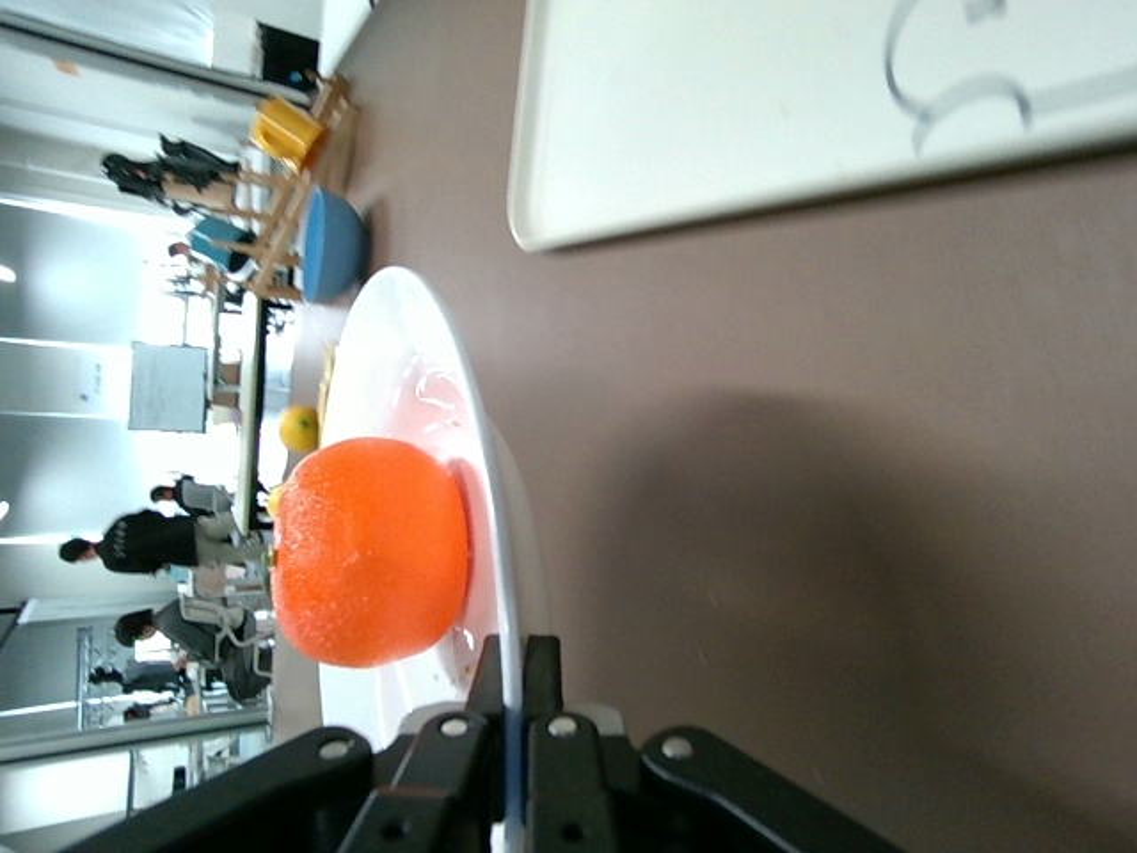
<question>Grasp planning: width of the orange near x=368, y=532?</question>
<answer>Approx. 5.8 centimeters</answer>
